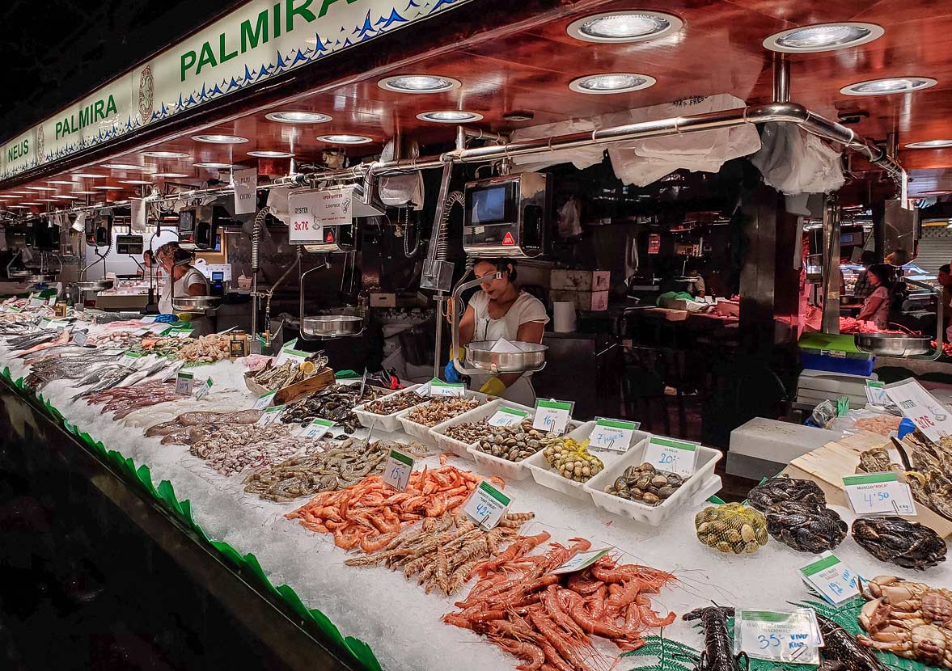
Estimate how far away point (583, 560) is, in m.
1.735
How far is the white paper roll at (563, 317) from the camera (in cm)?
607.4
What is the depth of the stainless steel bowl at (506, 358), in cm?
274.1
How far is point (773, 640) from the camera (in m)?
1.412
